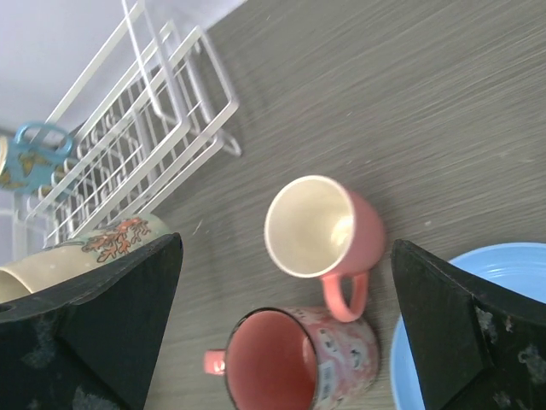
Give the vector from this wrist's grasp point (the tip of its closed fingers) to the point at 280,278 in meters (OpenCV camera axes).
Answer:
(0.004, 0.065, 0.269)

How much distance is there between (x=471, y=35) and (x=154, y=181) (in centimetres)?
39.5

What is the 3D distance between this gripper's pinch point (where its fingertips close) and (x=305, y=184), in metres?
0.162

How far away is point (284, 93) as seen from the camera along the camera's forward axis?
47.6cm

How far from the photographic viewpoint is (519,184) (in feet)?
0.968

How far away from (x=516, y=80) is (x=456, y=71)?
0.177 feet

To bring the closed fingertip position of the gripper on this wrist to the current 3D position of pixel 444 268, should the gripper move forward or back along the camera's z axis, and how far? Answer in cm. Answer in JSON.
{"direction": "back", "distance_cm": 4.4}

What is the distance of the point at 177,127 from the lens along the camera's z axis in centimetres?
41.2

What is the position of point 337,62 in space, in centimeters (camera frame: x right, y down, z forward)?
(7.7, -16.9, 43.5)

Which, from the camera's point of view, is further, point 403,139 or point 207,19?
point 207,19

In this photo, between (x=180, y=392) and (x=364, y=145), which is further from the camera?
(x=180, y=392)

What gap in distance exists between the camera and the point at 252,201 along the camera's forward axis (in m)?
0.468

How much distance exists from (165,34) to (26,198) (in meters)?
0.380

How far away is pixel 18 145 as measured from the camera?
1.983 ft

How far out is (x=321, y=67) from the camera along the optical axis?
1.474 ft

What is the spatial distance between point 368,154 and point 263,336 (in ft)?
0.692

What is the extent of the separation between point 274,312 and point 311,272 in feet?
0.137

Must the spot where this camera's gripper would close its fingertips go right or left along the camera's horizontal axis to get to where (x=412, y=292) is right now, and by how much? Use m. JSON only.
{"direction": "right", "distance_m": 0.043}

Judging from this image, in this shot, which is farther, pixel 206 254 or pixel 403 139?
pixel 206 254

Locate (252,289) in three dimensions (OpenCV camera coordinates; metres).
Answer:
(-0.024, 0.099, 0.438)

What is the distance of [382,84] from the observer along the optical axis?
1.289 ft

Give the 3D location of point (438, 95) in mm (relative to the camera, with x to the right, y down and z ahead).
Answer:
(162, -108, 353)

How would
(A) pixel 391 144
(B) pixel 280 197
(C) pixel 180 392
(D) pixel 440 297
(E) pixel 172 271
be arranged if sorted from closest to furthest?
1. (D) pixel 440 297
2. (E) pixel 172 271
3. (B) pixel 280 197
4. (A) pixel 391 144
5. (C) pixel 180 392

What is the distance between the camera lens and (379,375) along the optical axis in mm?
330

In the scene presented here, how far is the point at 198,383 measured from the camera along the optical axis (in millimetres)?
457

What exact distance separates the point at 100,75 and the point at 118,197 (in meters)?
0.346

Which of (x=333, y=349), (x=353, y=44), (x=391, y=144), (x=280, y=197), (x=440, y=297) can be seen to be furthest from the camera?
(x=353, y=44)
